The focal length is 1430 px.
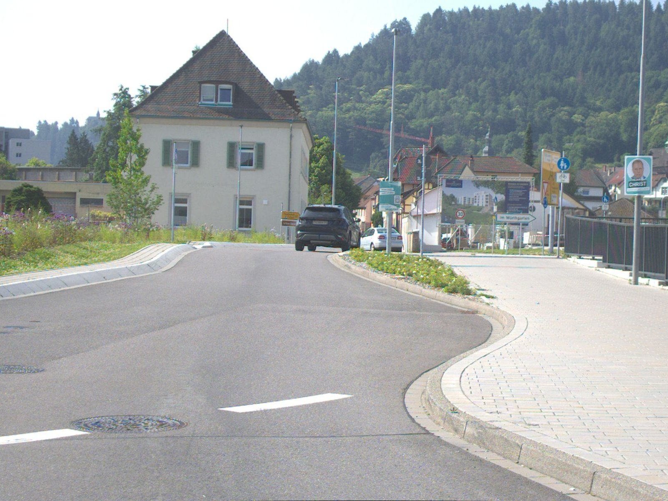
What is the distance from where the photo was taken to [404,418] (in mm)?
10651

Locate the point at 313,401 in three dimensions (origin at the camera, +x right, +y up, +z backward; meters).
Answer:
(-0.16, -1.20, -11.47)

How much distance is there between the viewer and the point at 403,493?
7763 millimetres

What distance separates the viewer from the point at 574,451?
8501 mm

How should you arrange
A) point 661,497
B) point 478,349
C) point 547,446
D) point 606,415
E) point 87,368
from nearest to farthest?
point 661,497
point 547,446
point 606,415
point 87,368
point 478,349

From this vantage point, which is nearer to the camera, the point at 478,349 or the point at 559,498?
the point at 559,498

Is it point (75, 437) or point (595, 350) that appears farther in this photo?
point (595, 350)

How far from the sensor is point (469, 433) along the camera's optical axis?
384 inches

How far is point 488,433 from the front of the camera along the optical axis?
373 inches

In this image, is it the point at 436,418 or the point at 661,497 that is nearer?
the point at 661,497

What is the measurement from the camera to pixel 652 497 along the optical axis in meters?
7.27

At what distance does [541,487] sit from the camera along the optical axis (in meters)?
7.94

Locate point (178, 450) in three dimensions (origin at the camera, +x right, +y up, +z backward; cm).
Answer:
(-97, -124, -894)

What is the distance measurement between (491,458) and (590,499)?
1.34m

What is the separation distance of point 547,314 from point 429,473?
39.6ft

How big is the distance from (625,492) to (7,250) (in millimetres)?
21697

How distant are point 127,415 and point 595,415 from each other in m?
3.39

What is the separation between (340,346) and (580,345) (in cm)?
262

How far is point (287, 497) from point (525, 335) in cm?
950

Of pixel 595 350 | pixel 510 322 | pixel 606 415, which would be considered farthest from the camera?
pixel 510 322

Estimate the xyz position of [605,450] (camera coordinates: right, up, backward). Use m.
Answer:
(1.64, -1.20, -8.59)

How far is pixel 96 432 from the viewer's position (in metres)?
9.69

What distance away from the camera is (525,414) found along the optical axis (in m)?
10.2
